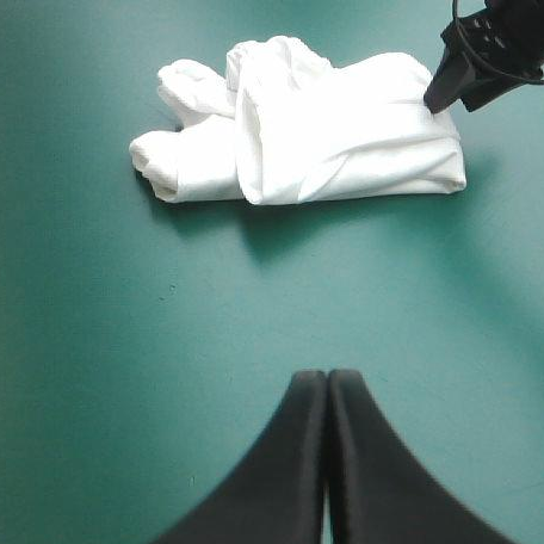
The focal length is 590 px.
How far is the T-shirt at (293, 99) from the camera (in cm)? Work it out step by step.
Physical span ≈ 14.6 cm
Opposite edges: (289, 37), (300, 203)
Apparent span = √((300 - 289)² + (203 - 37)²) = 166 px
Distance = focal length · physical span / apparent span = 590 · 14.6 / 166 = 51.9 cm
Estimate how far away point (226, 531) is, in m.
0.07
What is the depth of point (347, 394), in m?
0.10
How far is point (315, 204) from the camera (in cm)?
52.2
